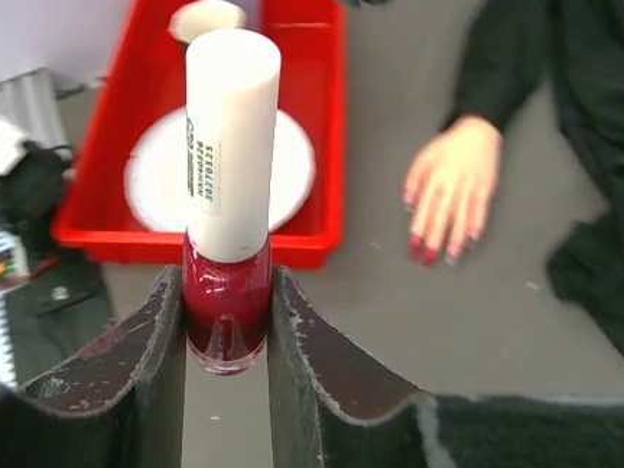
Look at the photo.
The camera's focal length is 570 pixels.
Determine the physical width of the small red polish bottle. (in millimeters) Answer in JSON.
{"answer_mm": 16}
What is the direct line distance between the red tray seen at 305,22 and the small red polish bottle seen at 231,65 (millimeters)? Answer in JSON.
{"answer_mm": 785}
